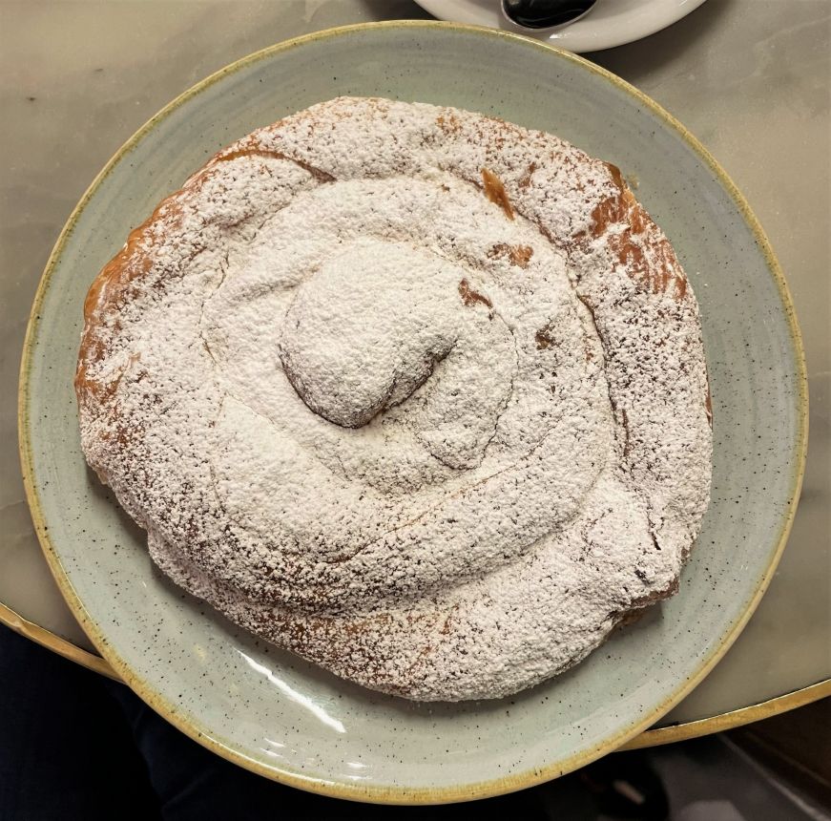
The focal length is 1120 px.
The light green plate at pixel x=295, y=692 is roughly 27 cm across.
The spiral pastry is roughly 20 cm across.
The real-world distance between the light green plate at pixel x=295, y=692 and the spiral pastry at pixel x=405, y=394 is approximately 11 cm.
